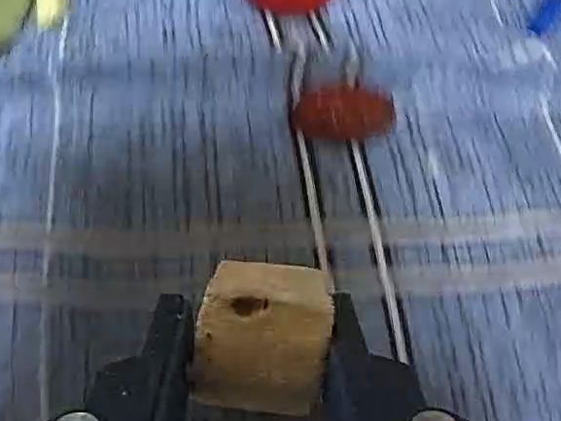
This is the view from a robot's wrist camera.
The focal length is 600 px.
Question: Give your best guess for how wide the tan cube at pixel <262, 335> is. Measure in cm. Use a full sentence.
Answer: Width-wise, the tan cube at pixel <262, 335> comes in at 2.5 cm.

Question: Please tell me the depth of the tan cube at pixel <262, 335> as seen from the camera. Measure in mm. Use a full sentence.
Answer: In camera coordinates, the tan cube at pixel <262, 335> has a depth of 104 mm.

